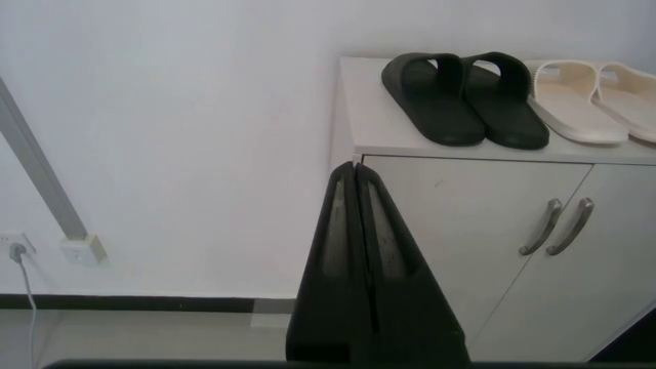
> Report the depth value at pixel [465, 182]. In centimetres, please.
Around 30.9 centimetres
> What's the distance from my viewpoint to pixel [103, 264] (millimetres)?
Around 723 millimetres
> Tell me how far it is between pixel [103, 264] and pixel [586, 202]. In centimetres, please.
Around 86.1 centimetres
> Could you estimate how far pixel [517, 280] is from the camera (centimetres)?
Around 41.1 centimetres
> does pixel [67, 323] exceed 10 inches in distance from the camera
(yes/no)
Yes
